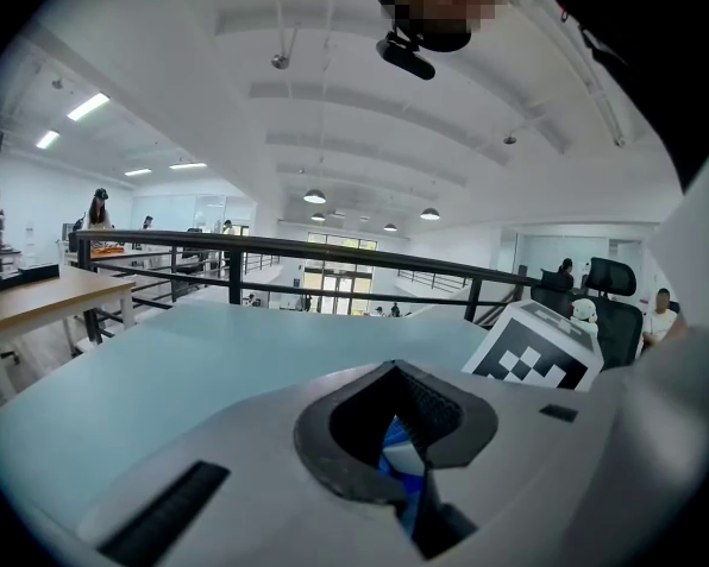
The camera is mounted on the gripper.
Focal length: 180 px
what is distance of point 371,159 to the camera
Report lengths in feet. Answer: 14.0 feet
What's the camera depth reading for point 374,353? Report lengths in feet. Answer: 1.4 feet
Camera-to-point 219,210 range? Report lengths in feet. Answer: 13.9 feet
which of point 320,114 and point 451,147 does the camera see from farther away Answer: point 451,147
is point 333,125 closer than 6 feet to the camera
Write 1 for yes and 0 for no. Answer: 0
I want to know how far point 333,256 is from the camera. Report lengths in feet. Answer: 2.8 feet
